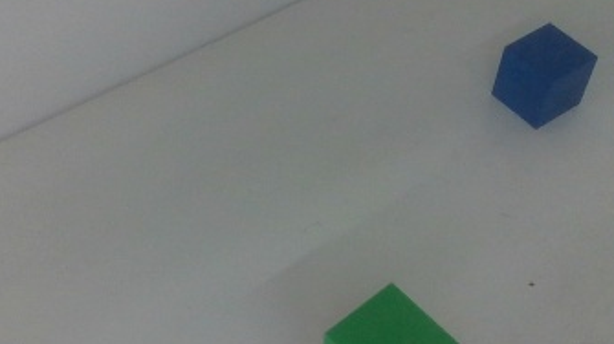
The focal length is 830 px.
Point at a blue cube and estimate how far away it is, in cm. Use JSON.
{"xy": [548, 64], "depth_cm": 63.4}
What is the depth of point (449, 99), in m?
0.691
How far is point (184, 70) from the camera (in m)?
0.725
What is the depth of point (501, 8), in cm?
76.4
